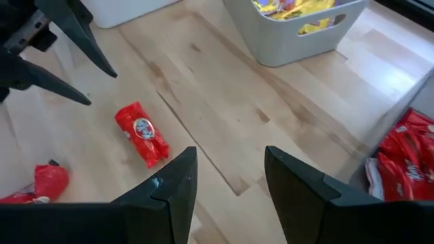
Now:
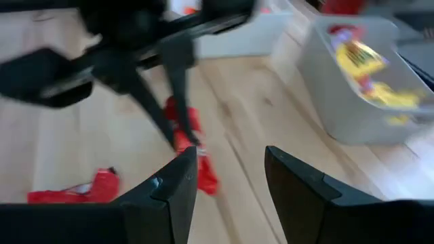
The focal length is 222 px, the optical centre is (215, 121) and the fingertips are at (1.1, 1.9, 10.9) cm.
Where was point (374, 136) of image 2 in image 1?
[300, 51]
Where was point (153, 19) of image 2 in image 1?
out of view
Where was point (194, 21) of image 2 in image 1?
out of view
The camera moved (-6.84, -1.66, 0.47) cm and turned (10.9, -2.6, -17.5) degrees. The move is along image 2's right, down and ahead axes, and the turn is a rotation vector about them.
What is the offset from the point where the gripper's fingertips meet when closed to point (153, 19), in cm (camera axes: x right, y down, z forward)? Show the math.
Match in image 1: out of view, so can't triangulate
Depth by eye ~ 15.2 cm
Right of the camera = (x - centre x) * depth / focal length = (153 - 215) * 15.2 / 222 = -4.2 cm
Down from the camera = (y - centre y) * depth / focal length = (19 - 121) * 15.2 / 222 = -7.0 cm
From the fingertips = (right, down, depth) - fingertips = (-4.2, -7.0, 15.2) - (1.1, 1.9, 10.9) = (-5.3, -8.9, 4.3) cm
Between the fingers? no
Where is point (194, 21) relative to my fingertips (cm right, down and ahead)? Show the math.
Match in image 1: out of view, so can't triangulate
Depth by eye ~ 16.1 cm
Right of the camera = (x - centre x) * depth / focal length = (194 - 215) * 16.1 / 222 = -1.5 cm
Down from the camera = (y - centre y) * depth / focal length = (21 - 121) * 16.1 / 222 = -7.3 cm
From the fingertips = (right, down, depth) - fingertips = (-1.5, -7.3, 16.1) - (1.1, 1.9, 10.9) = (-2.6, -9.2, 5.2) cm
Between the fingers? no
